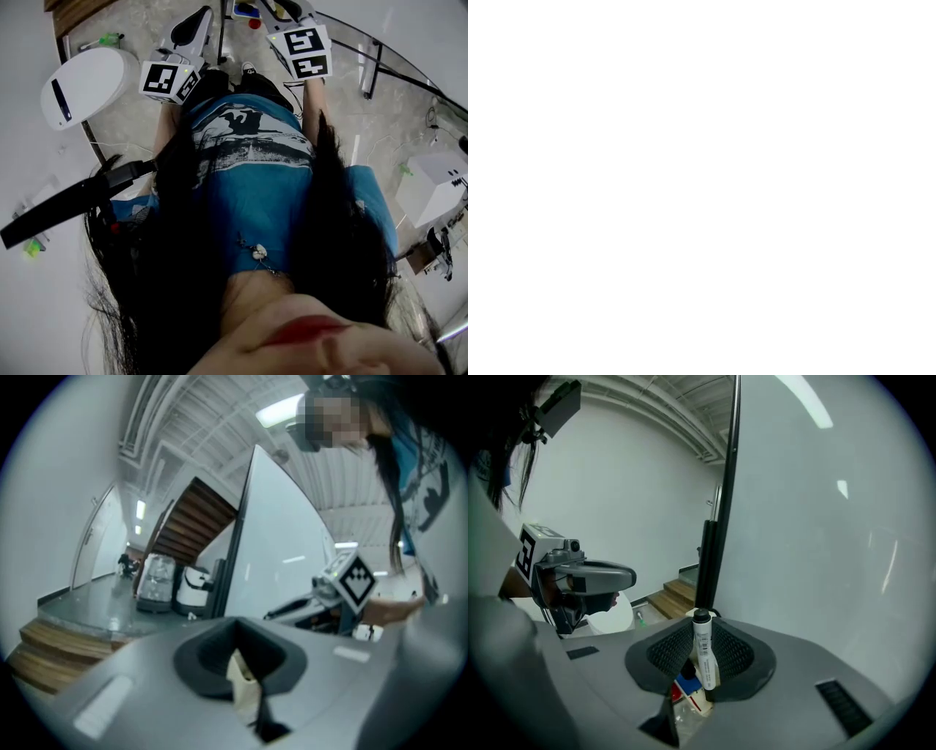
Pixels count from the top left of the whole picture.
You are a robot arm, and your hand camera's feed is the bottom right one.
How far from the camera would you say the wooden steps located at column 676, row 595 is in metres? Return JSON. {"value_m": 1.7}
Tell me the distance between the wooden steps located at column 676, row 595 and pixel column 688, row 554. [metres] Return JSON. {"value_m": 0.9}
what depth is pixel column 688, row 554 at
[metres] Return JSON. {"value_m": 2.3}
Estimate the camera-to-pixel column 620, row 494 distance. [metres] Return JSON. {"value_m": 1.0}
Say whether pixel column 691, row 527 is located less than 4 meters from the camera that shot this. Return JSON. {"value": true}
